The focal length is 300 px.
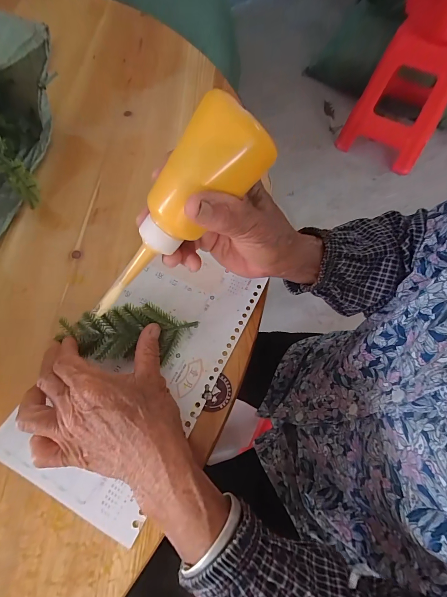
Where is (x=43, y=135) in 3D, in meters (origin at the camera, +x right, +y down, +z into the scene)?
(-0.229, -0.206, 0.377)

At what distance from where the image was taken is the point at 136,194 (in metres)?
0.36

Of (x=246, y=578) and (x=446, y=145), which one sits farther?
(x=446, y=145)

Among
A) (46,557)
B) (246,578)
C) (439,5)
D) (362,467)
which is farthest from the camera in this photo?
(439,5)

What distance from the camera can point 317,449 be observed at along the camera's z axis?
0.37 m

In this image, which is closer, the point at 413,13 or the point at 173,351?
the point at 173,351

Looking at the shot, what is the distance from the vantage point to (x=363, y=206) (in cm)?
126.4

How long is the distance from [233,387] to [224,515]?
9.4 centimetres

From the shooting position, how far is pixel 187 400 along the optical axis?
10.18 inches

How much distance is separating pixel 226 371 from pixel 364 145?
1.31m

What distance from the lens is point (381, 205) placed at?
1.26 metres

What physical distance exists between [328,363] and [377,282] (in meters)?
0.13

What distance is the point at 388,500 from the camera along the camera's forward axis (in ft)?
0.80

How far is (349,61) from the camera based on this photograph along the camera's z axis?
1259mm

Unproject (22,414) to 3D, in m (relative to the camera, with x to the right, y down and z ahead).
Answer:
(-0.146, 0.084, 0.217)

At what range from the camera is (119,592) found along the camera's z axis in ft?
0.67

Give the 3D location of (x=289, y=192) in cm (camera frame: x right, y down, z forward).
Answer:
(27.1, -43.5, 122.2)

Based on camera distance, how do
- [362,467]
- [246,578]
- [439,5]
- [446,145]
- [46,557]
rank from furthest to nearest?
[446,145] > [439,5] > [362,467] > [46,557] > [246,578]

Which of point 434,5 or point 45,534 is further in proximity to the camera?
point 434,5

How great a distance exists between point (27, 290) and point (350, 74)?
5.135ft

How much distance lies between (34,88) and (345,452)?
0.60m

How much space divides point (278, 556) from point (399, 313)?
0.710ft

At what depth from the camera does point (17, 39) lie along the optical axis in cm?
33.4
